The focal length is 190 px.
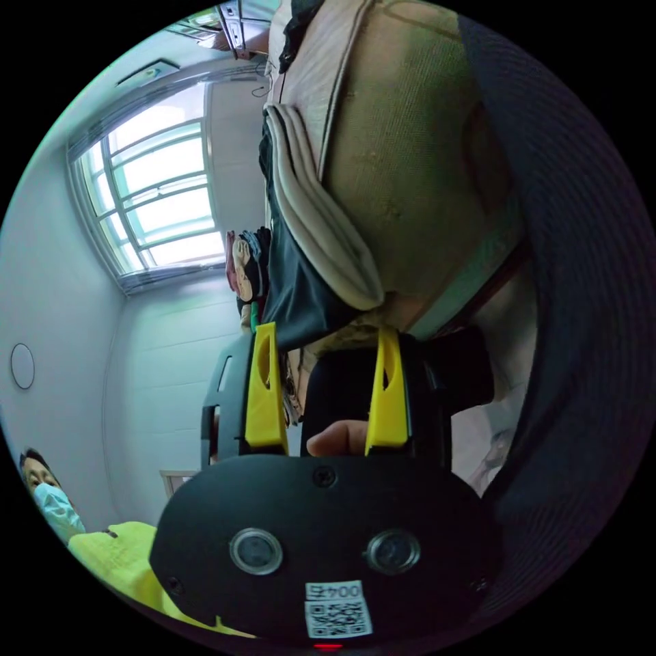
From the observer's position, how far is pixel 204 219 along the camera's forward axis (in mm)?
2001

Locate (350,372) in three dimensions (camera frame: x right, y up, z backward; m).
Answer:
(0.032, -0.065, -0.315)

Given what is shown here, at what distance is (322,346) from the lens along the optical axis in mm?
322

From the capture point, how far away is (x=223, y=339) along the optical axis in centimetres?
221.2

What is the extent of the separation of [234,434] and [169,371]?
274.6 centimetres

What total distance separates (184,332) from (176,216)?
5.306 ft

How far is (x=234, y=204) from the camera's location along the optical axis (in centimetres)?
188.7

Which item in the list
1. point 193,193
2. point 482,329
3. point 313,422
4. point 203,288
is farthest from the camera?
point 203,288

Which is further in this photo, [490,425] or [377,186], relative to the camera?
[490,425]

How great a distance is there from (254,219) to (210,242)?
804 millimetres

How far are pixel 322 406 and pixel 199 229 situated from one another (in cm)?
300.6

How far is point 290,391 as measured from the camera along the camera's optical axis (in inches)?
30.39

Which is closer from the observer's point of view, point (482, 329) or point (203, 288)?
point (482, 329)

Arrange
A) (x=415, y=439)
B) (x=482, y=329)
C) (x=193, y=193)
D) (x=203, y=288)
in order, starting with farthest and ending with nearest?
1. (x=203, y=288)
2. (x=193, y=193)
3. (x=482, y=329)
4. (x=415, y=439)

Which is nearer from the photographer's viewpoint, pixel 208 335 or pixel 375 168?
pixel 375 168

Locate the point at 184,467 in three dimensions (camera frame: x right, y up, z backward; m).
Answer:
(-1.673, -1.521, -1.453)

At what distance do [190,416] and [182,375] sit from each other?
0.518m

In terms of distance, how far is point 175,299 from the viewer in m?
2.296

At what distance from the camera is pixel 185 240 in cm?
209.8

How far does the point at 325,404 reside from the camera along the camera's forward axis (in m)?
0.304

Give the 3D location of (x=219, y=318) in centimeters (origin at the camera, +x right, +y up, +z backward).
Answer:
(-152.2, 20.5, -232.8)

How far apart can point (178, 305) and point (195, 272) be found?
1.908ft

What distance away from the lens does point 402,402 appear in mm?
71
